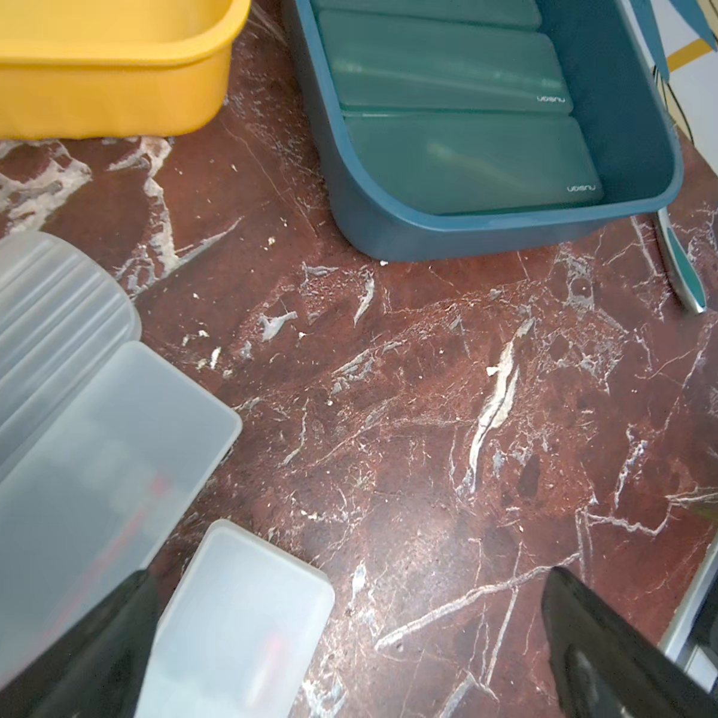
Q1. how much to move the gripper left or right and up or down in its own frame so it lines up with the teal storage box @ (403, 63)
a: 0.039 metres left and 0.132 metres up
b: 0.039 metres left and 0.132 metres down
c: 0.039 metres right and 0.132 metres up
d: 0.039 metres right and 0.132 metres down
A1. c

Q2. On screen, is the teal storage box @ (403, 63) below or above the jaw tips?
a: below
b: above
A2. b

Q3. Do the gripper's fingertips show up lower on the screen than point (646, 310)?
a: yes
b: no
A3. a

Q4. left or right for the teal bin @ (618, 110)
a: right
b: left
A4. a

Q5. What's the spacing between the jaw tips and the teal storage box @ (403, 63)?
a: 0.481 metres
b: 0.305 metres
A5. b

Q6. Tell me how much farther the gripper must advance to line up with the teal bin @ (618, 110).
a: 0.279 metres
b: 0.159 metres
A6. a

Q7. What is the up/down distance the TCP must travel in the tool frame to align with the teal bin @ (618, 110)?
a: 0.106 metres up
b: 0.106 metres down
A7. a

